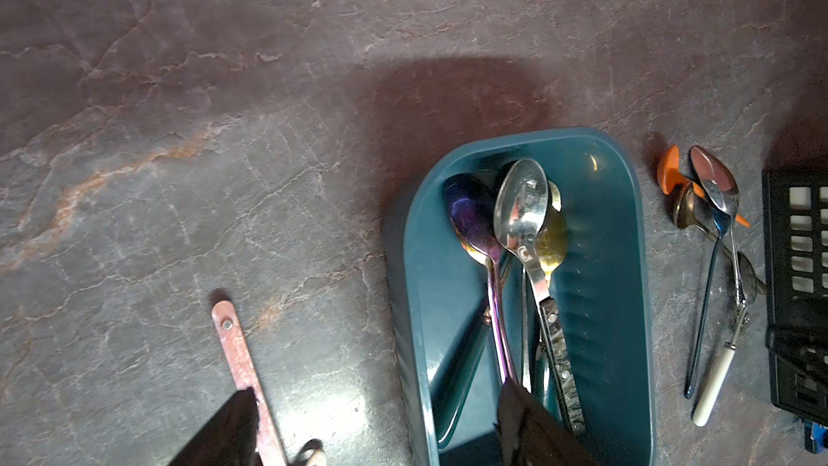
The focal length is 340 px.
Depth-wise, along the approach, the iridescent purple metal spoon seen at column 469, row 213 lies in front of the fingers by 5.7 in.
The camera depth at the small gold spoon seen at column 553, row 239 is 9.8 in.
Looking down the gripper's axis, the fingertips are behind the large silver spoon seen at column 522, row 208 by 5.2 in.
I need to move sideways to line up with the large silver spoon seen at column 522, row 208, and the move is 3.6 in right.
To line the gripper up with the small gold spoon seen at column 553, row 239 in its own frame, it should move 4.9 in right and 1.7 in down.
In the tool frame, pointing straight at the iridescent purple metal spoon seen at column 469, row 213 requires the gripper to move down.
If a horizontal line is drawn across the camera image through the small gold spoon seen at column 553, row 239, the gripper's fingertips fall below it.
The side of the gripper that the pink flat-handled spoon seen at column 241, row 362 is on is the left.
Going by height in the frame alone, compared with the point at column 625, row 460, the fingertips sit higher.
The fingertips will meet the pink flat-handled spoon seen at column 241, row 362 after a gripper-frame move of 3.0 in left, 2.7 in down and 2.9 in forward.
